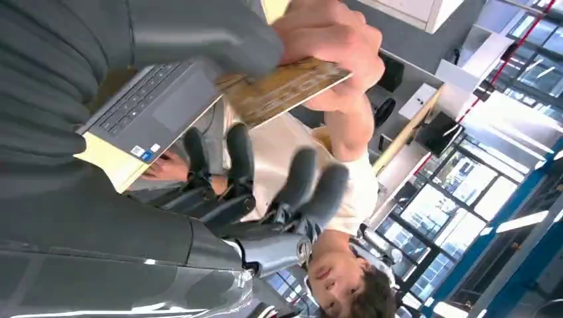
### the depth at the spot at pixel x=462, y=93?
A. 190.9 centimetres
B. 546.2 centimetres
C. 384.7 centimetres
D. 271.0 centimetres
D

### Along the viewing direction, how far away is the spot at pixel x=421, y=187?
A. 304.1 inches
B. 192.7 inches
B

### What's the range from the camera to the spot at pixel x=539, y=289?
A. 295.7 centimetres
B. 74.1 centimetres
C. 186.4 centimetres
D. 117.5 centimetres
A

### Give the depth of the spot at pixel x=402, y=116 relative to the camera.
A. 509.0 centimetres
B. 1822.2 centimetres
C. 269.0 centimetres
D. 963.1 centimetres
C

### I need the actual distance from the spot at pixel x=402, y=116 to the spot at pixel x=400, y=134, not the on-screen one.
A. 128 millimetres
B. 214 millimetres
B

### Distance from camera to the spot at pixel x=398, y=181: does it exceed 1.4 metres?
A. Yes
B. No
A

